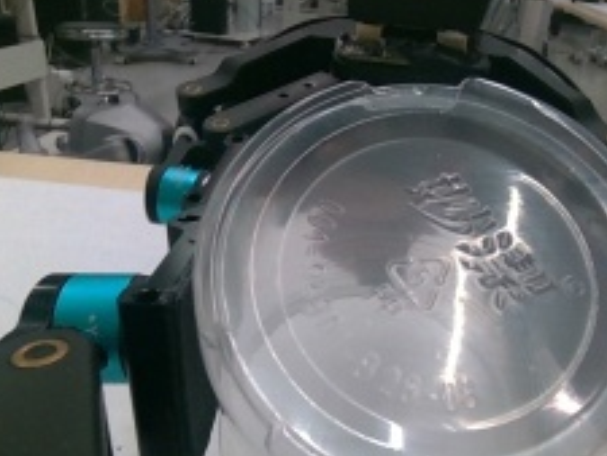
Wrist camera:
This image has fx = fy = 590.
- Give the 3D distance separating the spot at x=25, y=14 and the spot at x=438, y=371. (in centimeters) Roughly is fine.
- 293 centimeters
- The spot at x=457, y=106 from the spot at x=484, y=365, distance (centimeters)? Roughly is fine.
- 4 centimeters
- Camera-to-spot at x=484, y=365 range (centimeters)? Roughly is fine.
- 7 centimeters
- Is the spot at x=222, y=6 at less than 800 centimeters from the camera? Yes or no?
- yes
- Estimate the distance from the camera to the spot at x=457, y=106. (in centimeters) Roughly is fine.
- 9 centimeters
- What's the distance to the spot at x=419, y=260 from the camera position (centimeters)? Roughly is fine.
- 8 centimeters
